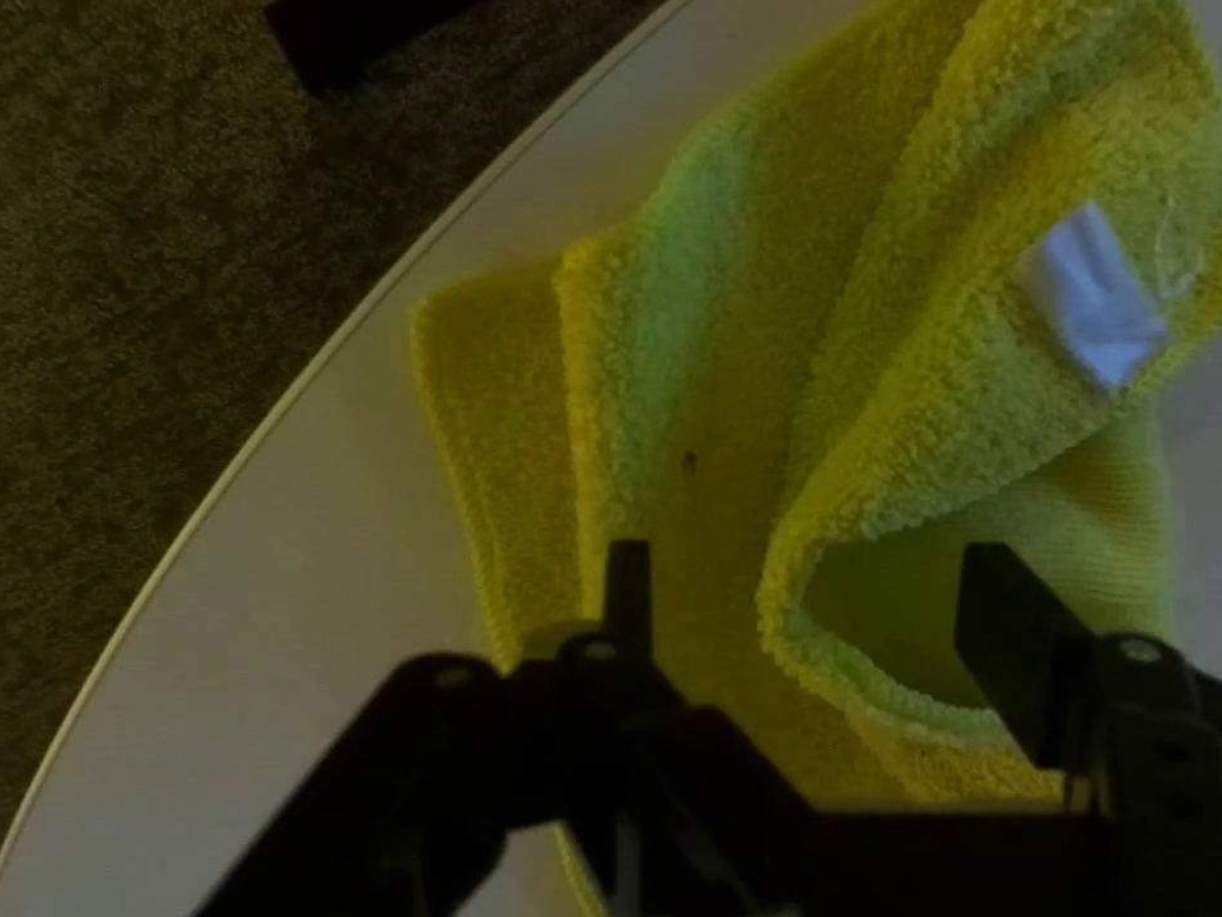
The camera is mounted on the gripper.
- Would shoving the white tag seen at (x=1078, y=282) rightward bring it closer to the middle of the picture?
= no
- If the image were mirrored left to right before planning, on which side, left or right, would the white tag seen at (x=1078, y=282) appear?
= left
